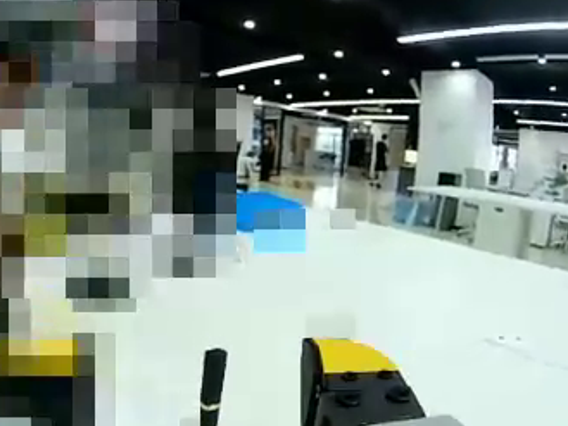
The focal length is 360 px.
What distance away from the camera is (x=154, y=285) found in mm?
609

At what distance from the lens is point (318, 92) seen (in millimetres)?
5748

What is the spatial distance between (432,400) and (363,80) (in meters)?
6.164

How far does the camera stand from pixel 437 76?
223.30 inches

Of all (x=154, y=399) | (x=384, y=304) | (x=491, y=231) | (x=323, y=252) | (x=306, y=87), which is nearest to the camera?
(x=154, y=399)

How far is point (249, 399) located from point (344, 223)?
1.069 metres

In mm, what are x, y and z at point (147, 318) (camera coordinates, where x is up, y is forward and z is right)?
(-158, 488, -190)

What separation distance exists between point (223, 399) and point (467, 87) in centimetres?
637.9

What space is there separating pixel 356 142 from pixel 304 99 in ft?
3.824

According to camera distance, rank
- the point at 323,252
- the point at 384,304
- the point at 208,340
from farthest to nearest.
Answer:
the point at 323,252 → the point at 384,304 → the point at 208,340

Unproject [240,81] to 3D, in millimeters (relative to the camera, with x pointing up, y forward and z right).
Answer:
(2055, 5430, -642)

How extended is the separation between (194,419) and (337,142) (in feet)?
19.389

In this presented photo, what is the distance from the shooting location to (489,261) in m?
0.953

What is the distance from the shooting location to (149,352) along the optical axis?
15.89 inches

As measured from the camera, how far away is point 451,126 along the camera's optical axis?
5.613 meters

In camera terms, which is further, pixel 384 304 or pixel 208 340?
pixel 384 304

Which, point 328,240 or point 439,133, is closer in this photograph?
point 328,240

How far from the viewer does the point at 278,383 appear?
38.9 centimetres

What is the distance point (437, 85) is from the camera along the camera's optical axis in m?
5.695

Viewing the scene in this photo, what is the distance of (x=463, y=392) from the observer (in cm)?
37.3

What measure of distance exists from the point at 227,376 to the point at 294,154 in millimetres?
5537

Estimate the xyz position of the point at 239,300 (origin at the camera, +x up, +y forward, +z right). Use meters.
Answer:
(-0.150, 0.602, -0.072)

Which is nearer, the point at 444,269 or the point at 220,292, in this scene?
the point at 220,292
